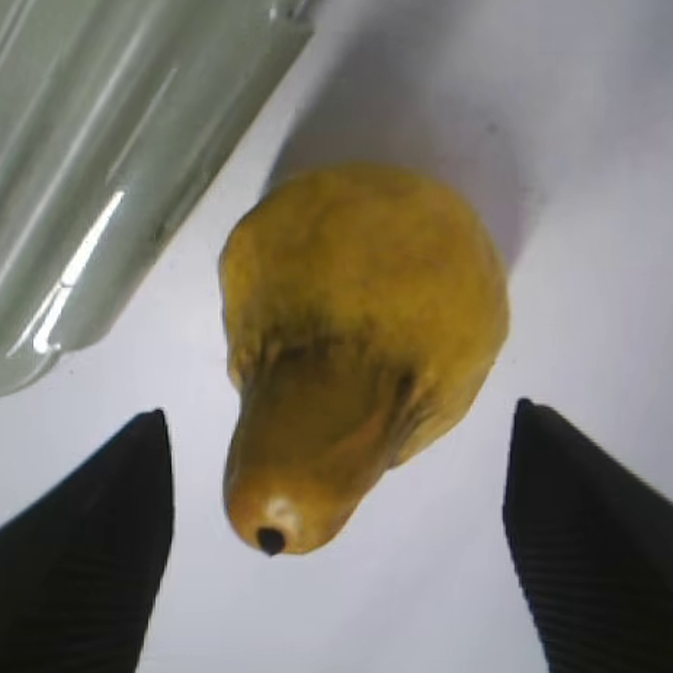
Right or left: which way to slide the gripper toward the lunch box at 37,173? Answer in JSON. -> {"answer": "left"}
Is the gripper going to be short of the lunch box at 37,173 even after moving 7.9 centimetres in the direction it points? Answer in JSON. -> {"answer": false}
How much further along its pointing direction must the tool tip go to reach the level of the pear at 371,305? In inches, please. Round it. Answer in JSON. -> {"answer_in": 1}
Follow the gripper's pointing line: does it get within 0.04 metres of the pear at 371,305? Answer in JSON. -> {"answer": true}
